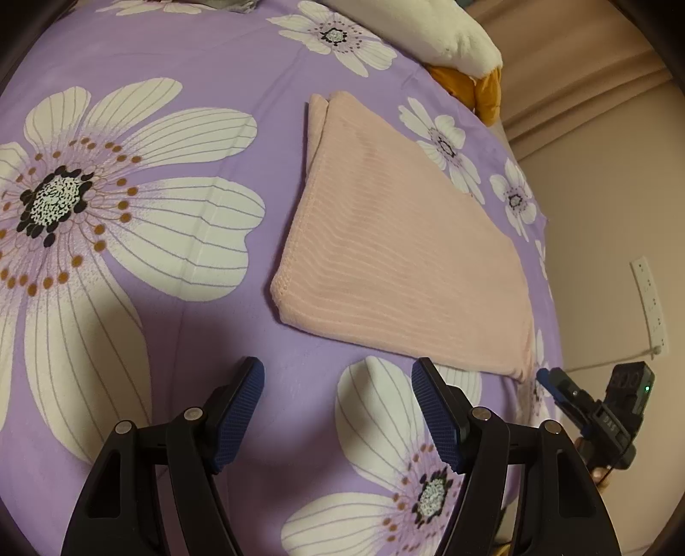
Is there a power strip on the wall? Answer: Yes, a white one.
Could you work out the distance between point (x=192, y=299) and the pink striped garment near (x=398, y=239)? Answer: 14.4 centimeters.
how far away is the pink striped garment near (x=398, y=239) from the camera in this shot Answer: 19.0 centimeters.
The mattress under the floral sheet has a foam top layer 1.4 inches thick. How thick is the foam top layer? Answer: The foam top layer is 1.4 inches thick.
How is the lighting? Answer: The lighting is warm and somewhat dim, with soft shadows near the gripper.
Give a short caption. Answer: Folded pink cloth on a floral bed
